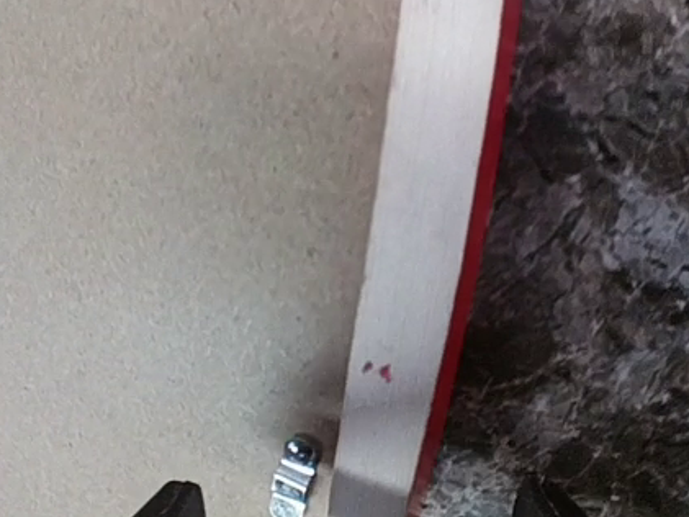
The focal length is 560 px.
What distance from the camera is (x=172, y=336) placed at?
0.405ft

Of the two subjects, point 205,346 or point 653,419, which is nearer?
point 653,419

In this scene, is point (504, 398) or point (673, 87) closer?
point (673, 87)

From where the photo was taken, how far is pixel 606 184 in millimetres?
89

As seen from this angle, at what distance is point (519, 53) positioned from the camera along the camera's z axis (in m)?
0.090

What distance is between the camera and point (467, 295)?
0.317 ft

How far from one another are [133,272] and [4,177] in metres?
0.055

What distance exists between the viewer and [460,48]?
0.081 metres

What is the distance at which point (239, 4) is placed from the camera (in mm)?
100

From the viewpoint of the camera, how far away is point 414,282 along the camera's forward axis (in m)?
0.092

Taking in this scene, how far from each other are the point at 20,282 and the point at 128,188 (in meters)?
0.055

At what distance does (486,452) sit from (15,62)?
0.152 metres

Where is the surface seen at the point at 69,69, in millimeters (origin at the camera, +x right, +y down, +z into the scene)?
(-68, -45, 120)

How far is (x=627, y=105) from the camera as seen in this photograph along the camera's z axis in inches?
3.34

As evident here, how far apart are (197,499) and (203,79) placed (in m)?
0.083

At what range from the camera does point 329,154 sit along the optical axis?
0.100m

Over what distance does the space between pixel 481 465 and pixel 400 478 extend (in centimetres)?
1.9

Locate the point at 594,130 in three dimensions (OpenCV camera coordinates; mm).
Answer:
(43, -22, 88)

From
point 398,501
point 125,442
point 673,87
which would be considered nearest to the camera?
point 673,87

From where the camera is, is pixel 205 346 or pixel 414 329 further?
pixel 205 346

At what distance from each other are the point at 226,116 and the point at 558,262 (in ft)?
0.226

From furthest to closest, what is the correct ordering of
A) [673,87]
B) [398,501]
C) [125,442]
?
[125,442], [398,501], [673,87]

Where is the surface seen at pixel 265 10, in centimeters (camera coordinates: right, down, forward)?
(-1.5, -4.7, 9.9)
